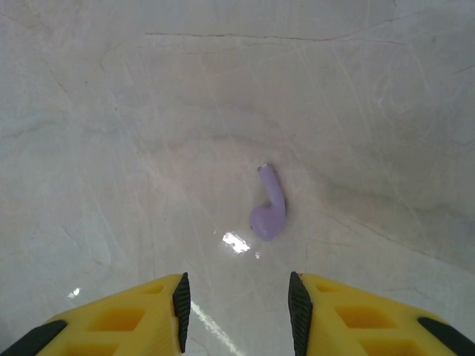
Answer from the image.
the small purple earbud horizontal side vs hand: right
